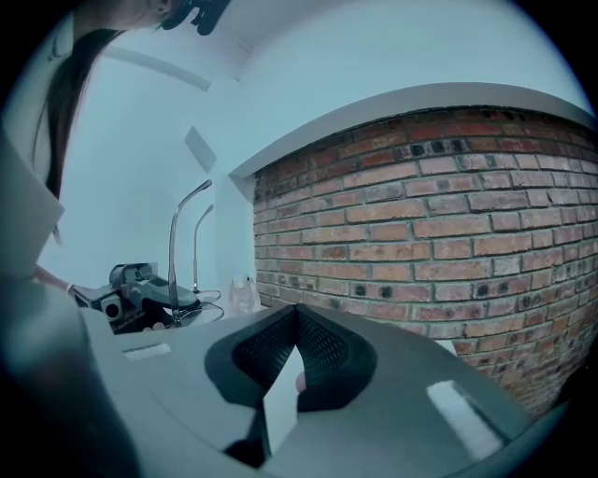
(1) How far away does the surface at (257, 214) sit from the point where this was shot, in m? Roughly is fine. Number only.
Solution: 0.72
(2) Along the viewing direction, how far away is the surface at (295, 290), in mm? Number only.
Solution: 549
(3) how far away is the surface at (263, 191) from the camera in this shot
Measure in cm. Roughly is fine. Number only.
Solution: 69
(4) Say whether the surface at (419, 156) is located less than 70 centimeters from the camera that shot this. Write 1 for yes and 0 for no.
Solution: 1
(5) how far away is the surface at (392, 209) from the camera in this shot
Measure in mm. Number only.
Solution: 364
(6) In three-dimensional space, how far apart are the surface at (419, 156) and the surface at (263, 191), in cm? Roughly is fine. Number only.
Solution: 66
